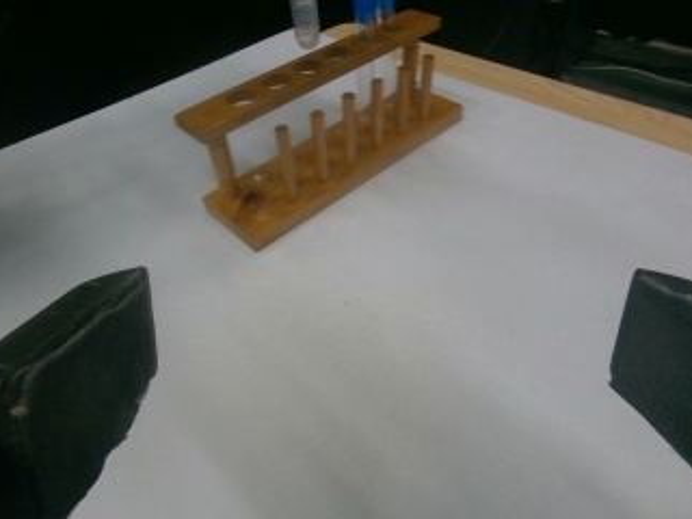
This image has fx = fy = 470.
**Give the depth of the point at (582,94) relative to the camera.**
50.0 cm.

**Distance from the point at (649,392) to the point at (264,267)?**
26.5 cm.

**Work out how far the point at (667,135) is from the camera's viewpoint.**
43.8 cm.

